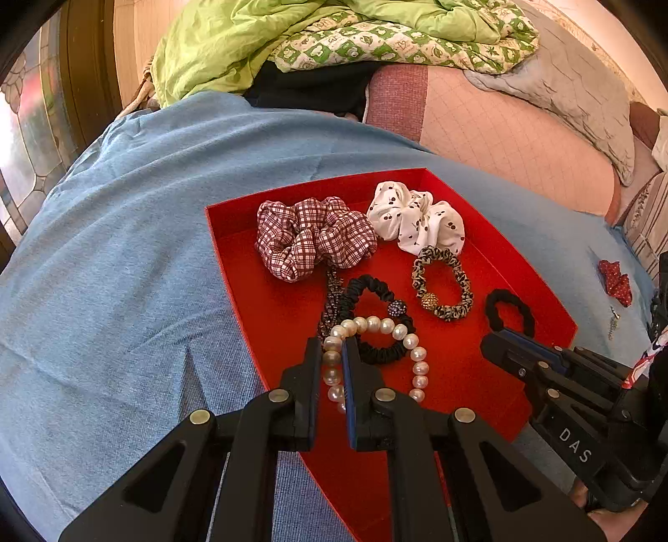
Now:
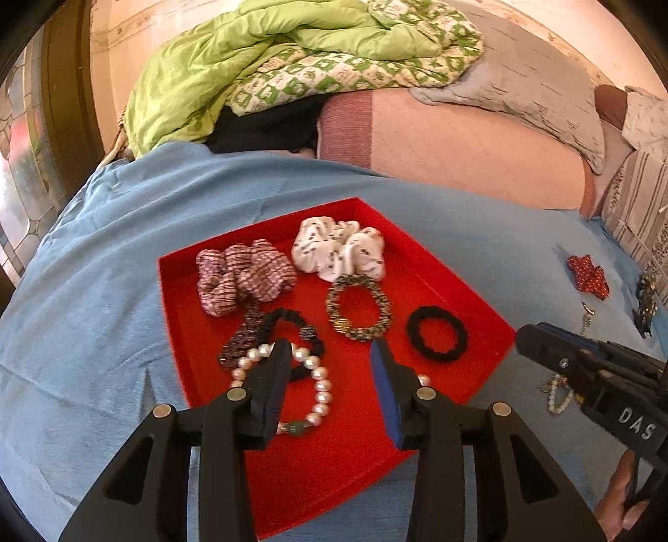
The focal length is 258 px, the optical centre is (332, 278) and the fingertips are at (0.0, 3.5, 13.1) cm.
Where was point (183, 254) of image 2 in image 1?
[237, 205]
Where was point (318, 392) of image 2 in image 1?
[416, 376]
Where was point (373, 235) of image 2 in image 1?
[453, 209]
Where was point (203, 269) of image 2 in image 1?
[265, 224]
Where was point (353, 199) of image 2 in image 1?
[421, 169]
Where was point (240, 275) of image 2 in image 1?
[320, 234]
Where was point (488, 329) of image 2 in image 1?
[552, 319]
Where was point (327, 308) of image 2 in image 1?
[414, 282]
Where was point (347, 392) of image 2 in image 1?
[440, 376]
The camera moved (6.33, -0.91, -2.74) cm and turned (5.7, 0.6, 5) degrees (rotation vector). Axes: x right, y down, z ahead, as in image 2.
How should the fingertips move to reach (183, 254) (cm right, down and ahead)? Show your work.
Same point in image 1: (237, 205)
Lens distortion: too large to triangulate
Estimated depth ≈ 21.6 cm
Right of the camera ≈ -14.2 cm
Down from the camera ≈ -2.3 cm
From the fingertips = (right, down, depth) - fingertips = (-14.2, -2.3, 21.6) - (0.0, 3.5, 13.1) = (-14.2, -5.8, 8.5) cm
Would closing now pinch that exact spot? no
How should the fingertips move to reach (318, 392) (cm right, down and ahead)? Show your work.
Same point in image 1: (416, 376)
Lens distortion: too large to triangulate
Estimated depth ≈ 16.2 cm
Right of the camera ≈ -0.9 cm
Down from the camera ≈ 7.8 cm
From the fingertips = (right, down, depth) - fingertips = (-0.9, 7.8, 16.2) - (0.0, 3.5, 13.1) = (-0.9, 4.3, 3.1) cm
Would closing now pinch that exact spot? no
